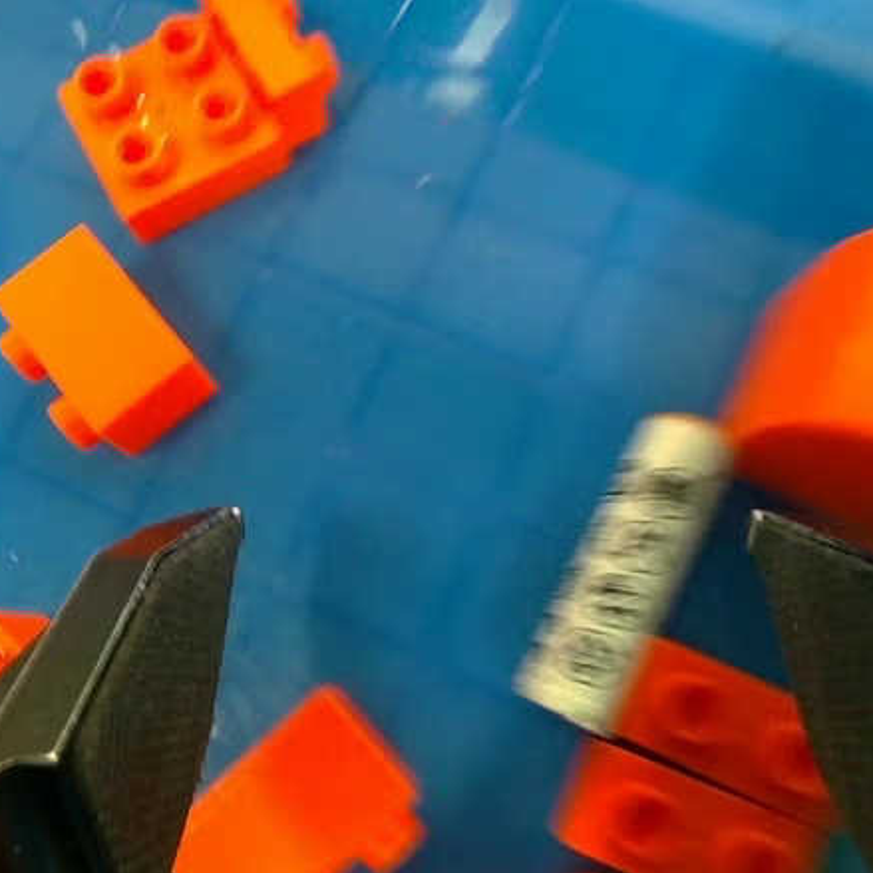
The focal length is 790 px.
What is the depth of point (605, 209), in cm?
14.0
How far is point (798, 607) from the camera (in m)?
0.091
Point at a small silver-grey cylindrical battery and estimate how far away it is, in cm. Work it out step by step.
Pixel: (625, 571)
Opposite edges: (557, 715), (701, 417)
Apparent size = √((701 − 557)² + (715 − 417)²) = 331 px
Real size ≈ 4.8 cm
Depth = focal length × real size / apparent size = 790 × 4.8 / 331 = 11.5 cm
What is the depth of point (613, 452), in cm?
12.9
